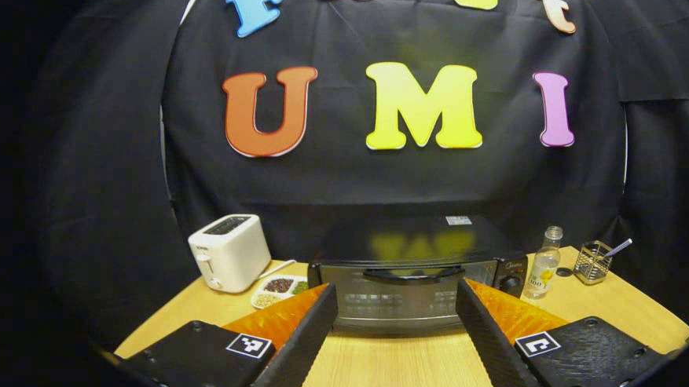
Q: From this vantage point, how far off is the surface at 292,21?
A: 23.6 in.
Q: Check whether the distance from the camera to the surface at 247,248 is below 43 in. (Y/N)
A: Y.
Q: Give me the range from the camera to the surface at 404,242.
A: 15.2 in.
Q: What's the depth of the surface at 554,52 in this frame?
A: 18.9 in.
